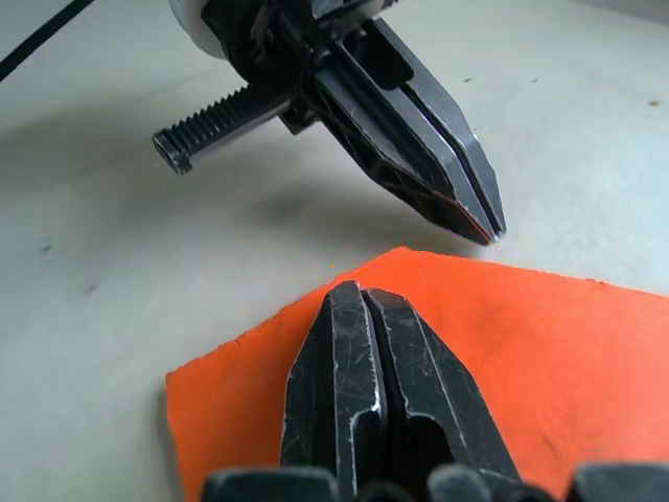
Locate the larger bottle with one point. Not visible
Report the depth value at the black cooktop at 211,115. Not in the image
